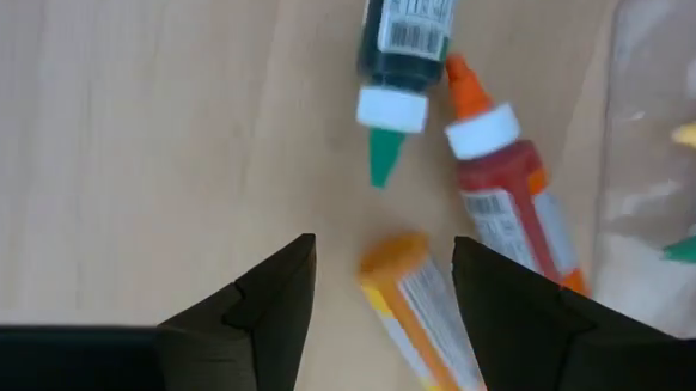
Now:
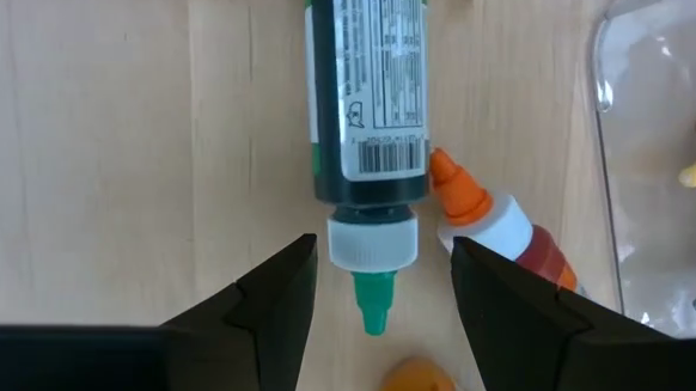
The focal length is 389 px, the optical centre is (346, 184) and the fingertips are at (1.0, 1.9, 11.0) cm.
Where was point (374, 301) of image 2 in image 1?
[383, 154]
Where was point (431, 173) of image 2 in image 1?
[446, 68]
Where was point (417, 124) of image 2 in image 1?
[440, 20]
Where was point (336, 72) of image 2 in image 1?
out of view
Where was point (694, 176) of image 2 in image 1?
[684, 132]
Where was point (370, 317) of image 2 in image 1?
[378, 168]
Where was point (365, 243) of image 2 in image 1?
[385, 104]
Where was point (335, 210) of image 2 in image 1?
[369, 80]
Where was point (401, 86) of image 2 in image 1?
out of view
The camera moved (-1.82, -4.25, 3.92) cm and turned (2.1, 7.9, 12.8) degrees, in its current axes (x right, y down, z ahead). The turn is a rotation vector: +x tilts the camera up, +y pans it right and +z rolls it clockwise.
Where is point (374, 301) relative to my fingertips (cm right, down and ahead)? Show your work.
Match in image 1: (383, 154)
Lens distortion: small
Without the rotation = (383, 154) rotated by (-2.1, -7.9, -12.8) degrees = (324, 167)
Shift in y = 167 − 301 = -134 px
Pixels from centre = 167 − 184 = -17 px
Depth = (focal length × move down − pixels from centre × move ahead) / shift = (389 × (-4.25) − (-17) × 3.92) / (-134) = (-1653.25 − (-66.64)) / (-134) = -1586.61 / (-134) = 11.8 cm
Right of the camera = (x − centre x) × depth / focal length = (374 − 346) × 11.8 / 389 = 0.8 cm
Down from the camera = (y − centre y) × depth / focal length = (301 − 184) × 11.8 / 389 = 3.5 cm
Offset = (right, down, depth) − fingertips = (0.8, 3.5, 11.8) − (1.0, 1.9, 11.0) = (-0.2, 1.6, 0.8) cm
Between the fingers? no
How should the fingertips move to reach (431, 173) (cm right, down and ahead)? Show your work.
Match in image 1: (446, 68)
Lens distortion: small
Without the rotation = (446, 68) rotated by (-2.1, -7.9, -12.8) degrees = (365, 73)
Shift in y = 73 − 173 = -100 px
Pixels from centre = 73 − 184 = -111 px
Depth = (focal length × move down − pixels from centre × move ahead) / shift = (389 × (-4.25) − (-111) × 3.92) / (-100) = (-1653.25 − (-435.12)) / (-100) = -1218.13 / (-100) = 12.2 cm
Right of the camera = (x − centre x) × depth / focal length = (431 − 346) × 12.2 / 389 = 2.7 cm
Down from the camera = (y − centre y) × depth / focal length = (173 − 184) × 12.2 / 389 = -0.3 cm
Offset = (right, down, depth) − fingertips = (2.7, -0.3, 12.2) − (1.0, 1.9, 11.0) = (1.7, -2.2, 1.2) cm
Between the fingers? no
